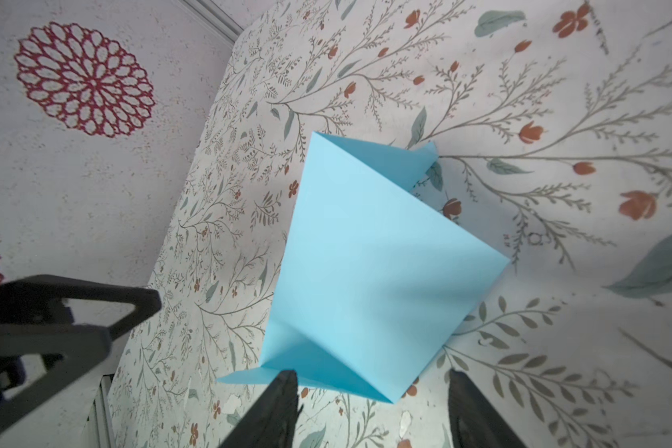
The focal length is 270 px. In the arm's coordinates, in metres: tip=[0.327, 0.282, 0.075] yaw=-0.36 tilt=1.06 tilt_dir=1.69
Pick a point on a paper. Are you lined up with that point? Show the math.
Paper: at (387, 274)
Where the gripper would land if lowered straight down: (444, 377)
Gap right in the image: about -0.006 m
Gap up in the image: about 0.044 m
Image right, in the arm's axes = (cos(yaw), sin(yaw)) = (cos(-0.36), sin(-0.36)) = (0.936, -0.352)
Image up, in the arm's axes = (-sin(yaw), cos(yaw)) = (0.352, 0.936)
Move = gap right * image right + gap up * image up = -0.006 * (0.936, -0.352) + 0.044 * (0.352, 0.936) = (0.010, 0.043) m
Goal = tip + move = (0.327, 0.282) + (0.010, 0.043) = (0.337, 0.325) m
Distance to move = sqrt(0.010^2 + 0.043^2) = 0.044 m
Lined up (within 0.02 m)? 0.044 >= 0.02, so no
